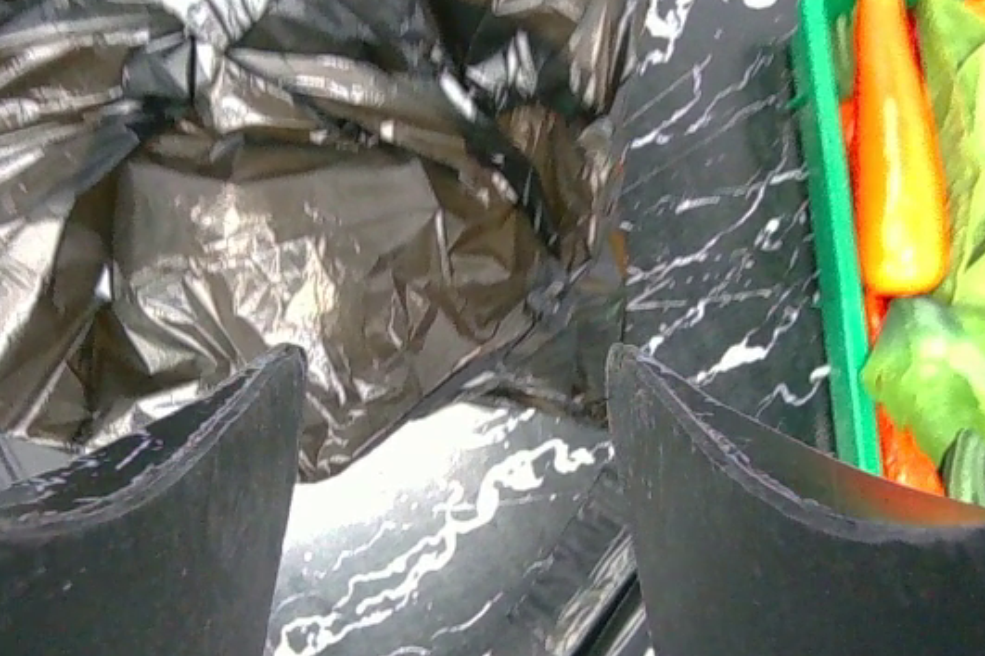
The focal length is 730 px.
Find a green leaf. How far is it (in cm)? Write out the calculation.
Position in the image: (948, 371)
Opposite edges: (938, 462), (978, 311)
Size in the image = √((978 - 938)² + (462 - 311)²) = 156 px
Physical size ≈ 8.9 cm
Distance from the camera = focal length × physical size / size in the image = 730 × 8.9 / 156 = 41.6 cm
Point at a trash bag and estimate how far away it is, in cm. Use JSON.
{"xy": [230, 86], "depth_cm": 20.6}
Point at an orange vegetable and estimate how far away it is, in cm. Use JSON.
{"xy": [902, 223], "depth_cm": 37.8}
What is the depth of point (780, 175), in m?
0.459
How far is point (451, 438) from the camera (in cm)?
46.8
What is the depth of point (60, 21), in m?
0.195
